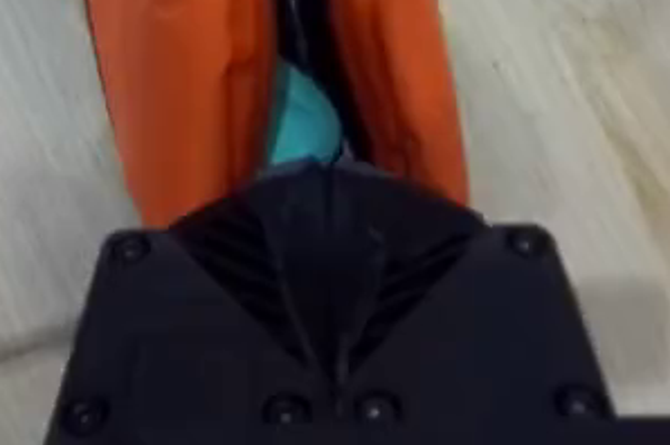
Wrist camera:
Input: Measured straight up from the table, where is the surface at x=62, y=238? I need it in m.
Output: 0.000 metres
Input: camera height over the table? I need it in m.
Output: 0.252 metres
